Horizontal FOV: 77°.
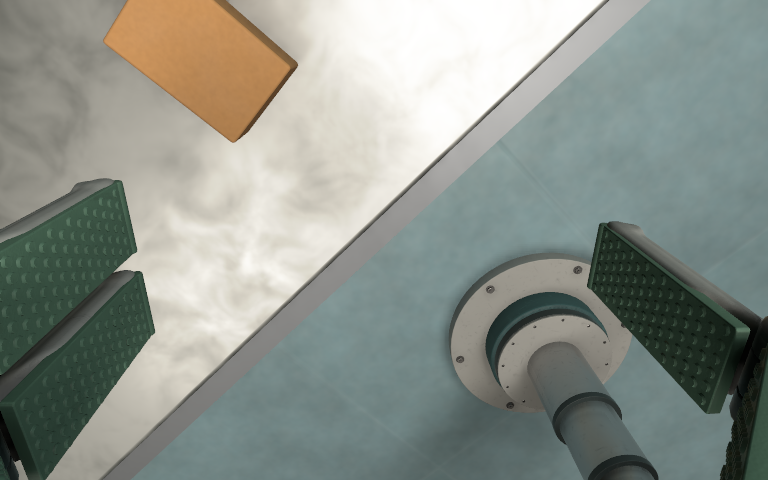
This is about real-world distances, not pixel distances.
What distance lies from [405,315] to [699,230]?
0.892m

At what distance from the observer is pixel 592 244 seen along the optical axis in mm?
1407

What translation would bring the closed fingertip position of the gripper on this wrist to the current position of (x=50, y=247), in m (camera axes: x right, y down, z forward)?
(-0.082, -0.005, -0.050)

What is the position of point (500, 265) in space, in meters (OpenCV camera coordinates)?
(0.342, 0.075, 1.418)

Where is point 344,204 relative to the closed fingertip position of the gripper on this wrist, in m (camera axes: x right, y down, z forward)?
(-0.034, -0.041, 0.298)

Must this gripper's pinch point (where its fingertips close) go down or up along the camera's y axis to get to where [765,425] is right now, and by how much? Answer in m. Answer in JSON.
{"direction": "down", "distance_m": 0.026}

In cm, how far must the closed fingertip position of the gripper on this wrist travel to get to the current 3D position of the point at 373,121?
29.2

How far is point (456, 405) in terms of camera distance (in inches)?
63.93

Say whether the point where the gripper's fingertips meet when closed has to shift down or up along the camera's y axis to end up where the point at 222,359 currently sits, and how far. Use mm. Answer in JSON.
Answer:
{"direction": "down", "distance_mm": 127}

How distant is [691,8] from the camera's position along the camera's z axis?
3.836 feet

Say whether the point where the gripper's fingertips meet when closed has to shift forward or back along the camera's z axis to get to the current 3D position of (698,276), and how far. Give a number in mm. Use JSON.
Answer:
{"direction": "back", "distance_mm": 40}

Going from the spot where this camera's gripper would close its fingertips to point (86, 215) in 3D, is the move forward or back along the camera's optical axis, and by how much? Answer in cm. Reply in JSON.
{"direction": "back", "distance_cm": 3.5}

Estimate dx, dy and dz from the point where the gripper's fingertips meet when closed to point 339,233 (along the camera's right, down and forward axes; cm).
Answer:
(-4.0, -1.3, 31.0)

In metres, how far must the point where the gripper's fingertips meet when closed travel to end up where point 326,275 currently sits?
0.334

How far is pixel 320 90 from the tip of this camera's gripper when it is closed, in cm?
29.7

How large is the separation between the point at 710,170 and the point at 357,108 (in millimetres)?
1286

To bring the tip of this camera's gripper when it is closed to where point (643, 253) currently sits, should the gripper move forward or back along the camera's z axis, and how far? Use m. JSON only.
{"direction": "back", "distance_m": 0.026}

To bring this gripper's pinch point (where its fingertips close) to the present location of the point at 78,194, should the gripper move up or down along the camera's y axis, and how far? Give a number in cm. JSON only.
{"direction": "up", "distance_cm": 2.0}

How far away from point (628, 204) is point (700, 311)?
1.386 m

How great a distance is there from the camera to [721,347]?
11.6cm
